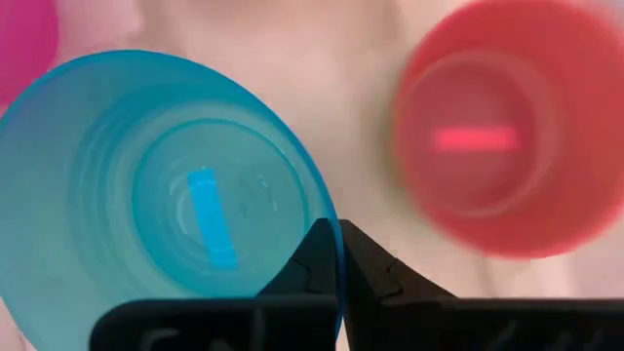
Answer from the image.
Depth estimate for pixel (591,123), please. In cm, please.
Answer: 15.8 cm
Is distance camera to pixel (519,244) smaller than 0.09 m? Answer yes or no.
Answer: no
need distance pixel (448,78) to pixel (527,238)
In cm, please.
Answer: 9.5 cm
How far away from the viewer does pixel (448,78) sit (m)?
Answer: 0.181 m
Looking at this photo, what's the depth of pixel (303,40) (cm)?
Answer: 18.3 cm
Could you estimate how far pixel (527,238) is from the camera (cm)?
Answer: 15.6 cm
